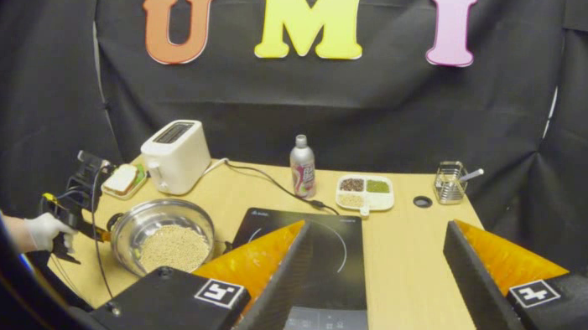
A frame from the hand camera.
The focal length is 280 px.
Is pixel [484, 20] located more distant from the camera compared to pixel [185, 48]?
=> No.
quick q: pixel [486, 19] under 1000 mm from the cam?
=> Yes.
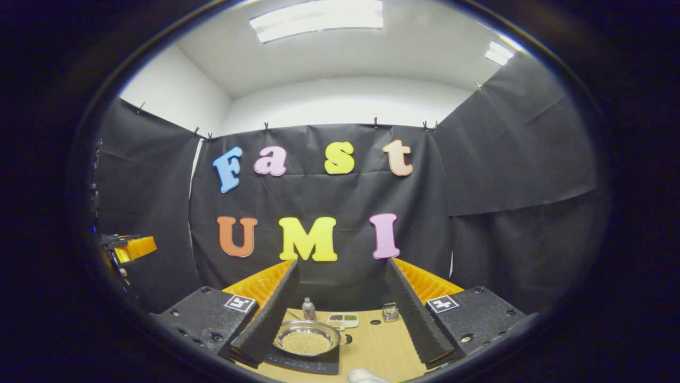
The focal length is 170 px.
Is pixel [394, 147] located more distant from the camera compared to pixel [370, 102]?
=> No.
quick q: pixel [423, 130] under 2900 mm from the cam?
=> Yes.
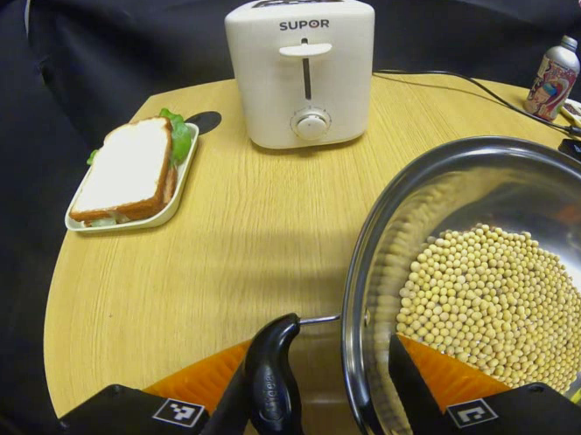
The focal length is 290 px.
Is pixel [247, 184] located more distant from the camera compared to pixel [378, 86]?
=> No.
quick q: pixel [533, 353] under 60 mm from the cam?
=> No.
